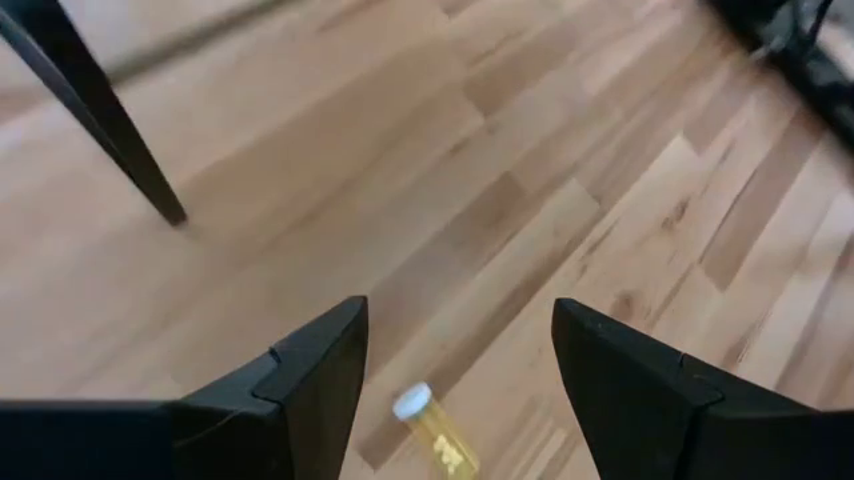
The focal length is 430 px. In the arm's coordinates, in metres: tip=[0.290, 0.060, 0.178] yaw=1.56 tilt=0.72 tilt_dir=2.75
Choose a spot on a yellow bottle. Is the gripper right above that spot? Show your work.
Yellow bottle: pixel (435, 434)
Spot straight below the gripper: (355, 357)
Offset right in the image ≈ 0.057 m
Offset up in the image ≈ -0.049 m
Image right, in the arm's axes = (cos(yaw), sin(yaw)) = (cos(1.56), sin(1.56)) = (0.011, 1.000)
Image up, in the arm's axes = (-sin(yaw), cos(yaw)) = (-1.000, 0.011)
Move = offset right · image right + offset up · image up = 0.057 · (0.011, 1.000) + (-0.049) · (-1.000, 0.011) = (0.050, 0.056) m
New position = tip + move = (0.290, 0.060) + (0.050, 0.056) = (0.340, 0.116) m
Distance to move = √(0.050² + 0.056²) = 0.075 m
Lined up (within 0.02 m)? 0.075 ≥ 0.02, so no
